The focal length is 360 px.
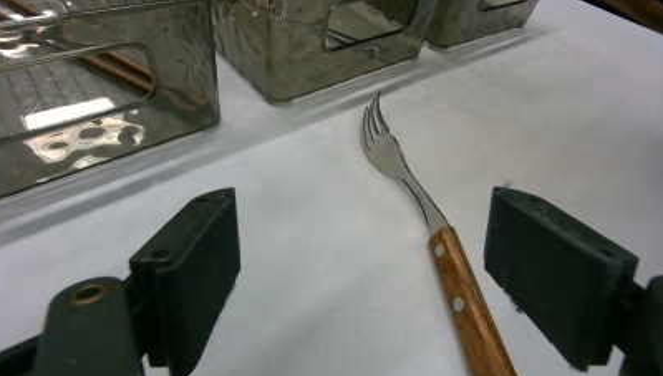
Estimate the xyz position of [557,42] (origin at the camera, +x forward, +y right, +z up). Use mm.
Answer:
(374, 240, 155)

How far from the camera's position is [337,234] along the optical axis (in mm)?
179

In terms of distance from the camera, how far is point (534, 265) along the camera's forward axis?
80mm

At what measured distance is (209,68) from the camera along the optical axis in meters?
0.187

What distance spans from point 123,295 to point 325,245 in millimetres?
116

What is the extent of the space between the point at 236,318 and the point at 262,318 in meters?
0.010

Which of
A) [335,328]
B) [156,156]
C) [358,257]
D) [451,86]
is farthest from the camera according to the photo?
[451,86]

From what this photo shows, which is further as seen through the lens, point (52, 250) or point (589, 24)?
point (589, 24)

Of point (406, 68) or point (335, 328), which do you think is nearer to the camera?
point (335, 328)

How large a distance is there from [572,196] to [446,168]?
0.081m

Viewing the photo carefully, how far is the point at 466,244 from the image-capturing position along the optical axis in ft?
0.607

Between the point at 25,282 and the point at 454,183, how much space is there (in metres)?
0.211

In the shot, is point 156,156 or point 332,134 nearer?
point 156,156

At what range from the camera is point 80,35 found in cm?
13.7

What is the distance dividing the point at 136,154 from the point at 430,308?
16.8 centimetres

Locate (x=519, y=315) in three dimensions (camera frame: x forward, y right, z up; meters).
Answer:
(0.163, 0.086, -0.058)

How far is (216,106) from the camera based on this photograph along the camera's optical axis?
8.13 inches

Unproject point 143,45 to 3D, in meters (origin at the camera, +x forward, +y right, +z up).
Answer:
(0.155, -0.082, 0.062)

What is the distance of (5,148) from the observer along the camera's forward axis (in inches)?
5.87

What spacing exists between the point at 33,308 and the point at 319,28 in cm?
19.0

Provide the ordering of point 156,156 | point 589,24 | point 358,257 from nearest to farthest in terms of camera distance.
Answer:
1. point 358,257
2. point 156,156
3. point 589,24

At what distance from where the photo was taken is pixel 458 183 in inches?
8.40

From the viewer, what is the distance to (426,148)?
230 millimetres
